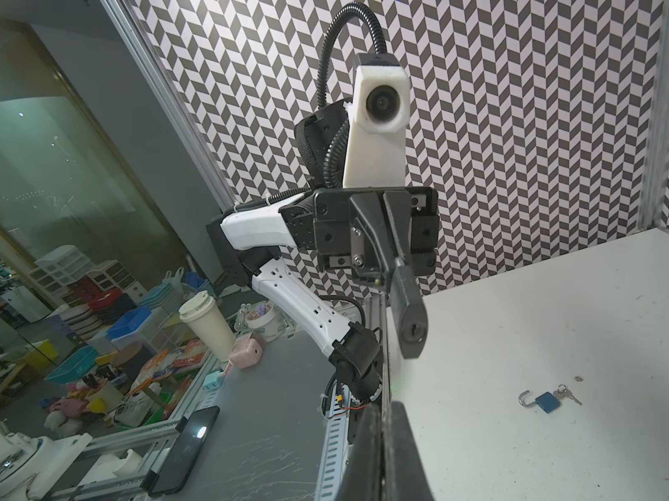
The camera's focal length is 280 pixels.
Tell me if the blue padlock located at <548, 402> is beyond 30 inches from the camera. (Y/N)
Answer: N
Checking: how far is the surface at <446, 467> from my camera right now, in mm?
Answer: 383 millimeters
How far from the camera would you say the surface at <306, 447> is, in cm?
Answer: 50.9 centimeters
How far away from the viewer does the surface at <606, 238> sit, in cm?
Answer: 65.9 centimeters
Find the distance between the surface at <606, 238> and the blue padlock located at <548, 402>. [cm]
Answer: 55.5 centimeters
